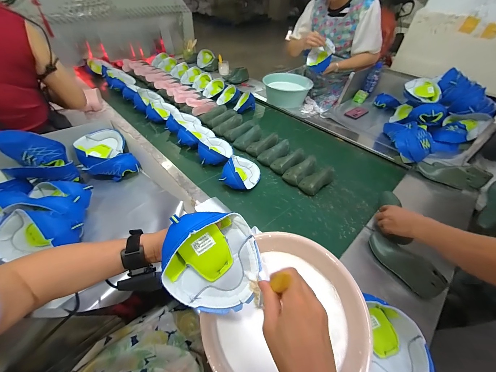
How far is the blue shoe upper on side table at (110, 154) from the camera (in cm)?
79.9
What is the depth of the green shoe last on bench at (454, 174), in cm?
87.9
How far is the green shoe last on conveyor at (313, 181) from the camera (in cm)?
86.3
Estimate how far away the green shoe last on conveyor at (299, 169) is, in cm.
89.7
